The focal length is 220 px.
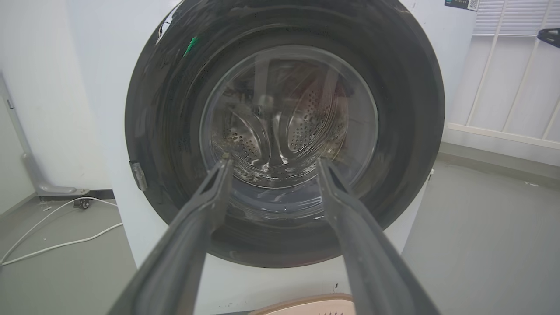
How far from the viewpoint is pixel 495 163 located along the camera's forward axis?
1.445 m

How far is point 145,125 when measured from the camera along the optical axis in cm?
29.9

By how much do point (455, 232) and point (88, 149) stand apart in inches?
63.37

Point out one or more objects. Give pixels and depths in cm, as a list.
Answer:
- washing machine door (406, 131): 35.3 cm
- metal hinge (139, 175): 31.7 cm

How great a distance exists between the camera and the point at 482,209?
0.992m

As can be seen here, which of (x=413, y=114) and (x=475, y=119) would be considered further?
(x=475, y=119)

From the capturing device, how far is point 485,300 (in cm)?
60.1

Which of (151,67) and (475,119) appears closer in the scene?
(151,67)

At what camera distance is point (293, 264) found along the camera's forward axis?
0.433 m

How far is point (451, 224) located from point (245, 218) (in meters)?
0.965

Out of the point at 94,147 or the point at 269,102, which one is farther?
the point at 94,147

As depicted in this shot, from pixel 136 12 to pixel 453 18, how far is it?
0.469 meters

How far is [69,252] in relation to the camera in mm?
734

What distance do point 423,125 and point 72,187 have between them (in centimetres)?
137.7

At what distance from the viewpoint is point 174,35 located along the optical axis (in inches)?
10.23

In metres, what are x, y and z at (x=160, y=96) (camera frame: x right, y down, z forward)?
(-0.161, -0.077, 0.291)

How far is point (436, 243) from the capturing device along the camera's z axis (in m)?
0.808

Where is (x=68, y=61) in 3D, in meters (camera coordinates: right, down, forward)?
(-0.794, -0.347, 0.774)
